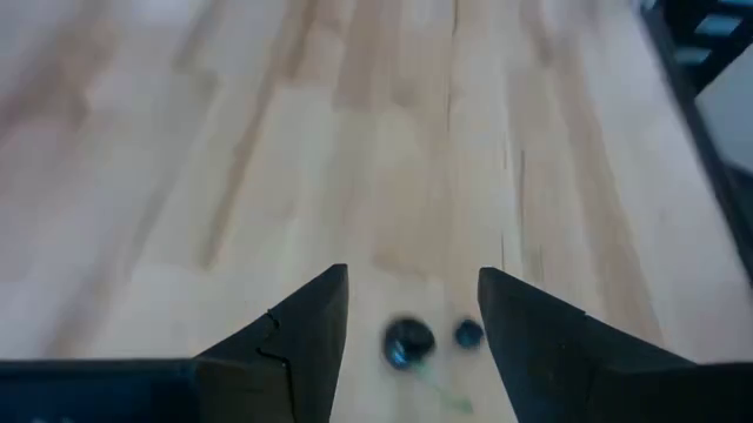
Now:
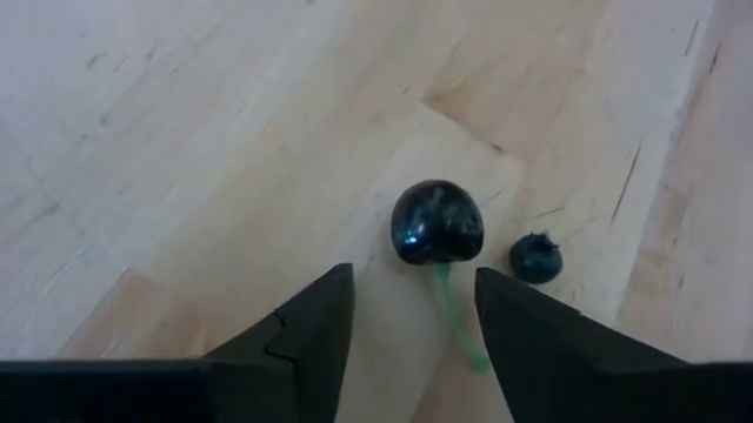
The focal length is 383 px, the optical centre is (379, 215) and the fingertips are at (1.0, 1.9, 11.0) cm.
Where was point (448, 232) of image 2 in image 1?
[415, 344]
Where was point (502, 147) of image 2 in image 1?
[424, 273]
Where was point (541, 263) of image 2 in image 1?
[470, 335]
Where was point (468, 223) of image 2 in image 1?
[423, 335]
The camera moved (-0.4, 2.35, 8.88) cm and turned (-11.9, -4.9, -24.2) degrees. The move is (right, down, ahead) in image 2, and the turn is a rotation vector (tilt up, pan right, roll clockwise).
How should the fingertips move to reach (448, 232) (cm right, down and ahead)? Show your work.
Same point in image 1: (415, 344)
Lens distortion: small
Corrected for the turn = (415, 344) rotated by (11.9, 4.9, 24.2) degrees = (407, 273)
Disparity in x = 407 - 448 = -41 px
Pixels from centre = 407 - 379 = 28 px
Depth = (focal length · move right - pixels from centre · move ahead) / disparity = (383 · (-0.4) - 28 · 8.88) / (-41) = (-153.2 - 248.64) / (-41) = -401.84 / (-41) = 9.8 cm
Right of the camera = (x - centre x) · depth / focal length = (448 - 379) · 9.8 / 383 = 1.8 cm
Down from the camera = (y - centre y) · depth / focal length = (232 - 215) · 9.8 / 383 = 0.4 cm
Offset = (right, down, depth) - fingertips = (1.8, 0.4, 9.8) - (1.0, 1.9, 11.0) = (0.8, -1.5, -1.2) cm
Between the fingers? maybe
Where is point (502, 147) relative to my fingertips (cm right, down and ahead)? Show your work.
Same point in image 1: (424, 273)
Lens distortion: small
Corrected for the turn = (424, 273) rotated by (11.9, 4.9, 24.2) degrees = (445, 216)
Disparity in y = 216 - 147 = 69 px
Pixels from centre = 216 - 215 = 1 px
Depth = (focal length · move down - pixels from centre · move ahead) / disparity = (383 · 2.35 - 1 · 8.88) / 69 = (900.05 - 8.88) / 69 = 891.17 / 69 = 12.9 cm
Right of the camera = (x - centre x) · depth / focal length = (502 - 379) · 12.9 / 383 = 4.1 cm
Down from the camera = (y - centre y) · depth / focal length = (147 - 215) · 12.9 / 383 = -2.3 cm
Offset = (right, down, depth) - fingertips = (4.1, -2.3, 12.9) - (1.0, 1.9, 11.0) = (3.1, -4.2, 1.9) cm
Between the fingers? no
